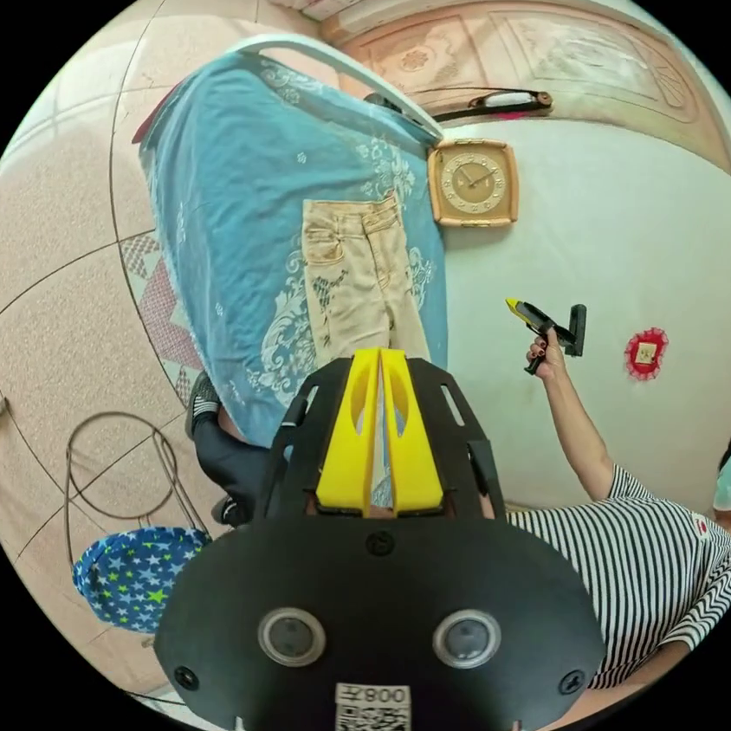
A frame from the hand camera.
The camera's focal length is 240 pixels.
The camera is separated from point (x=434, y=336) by 124.6 cm.
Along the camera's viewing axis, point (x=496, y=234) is 102.2 cm out.
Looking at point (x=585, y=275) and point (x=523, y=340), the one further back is point (x=523, y=340).
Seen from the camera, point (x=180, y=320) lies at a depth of 79.9 cm.
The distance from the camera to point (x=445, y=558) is 4.4 cm.
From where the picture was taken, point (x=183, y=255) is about 42.0 cm away.
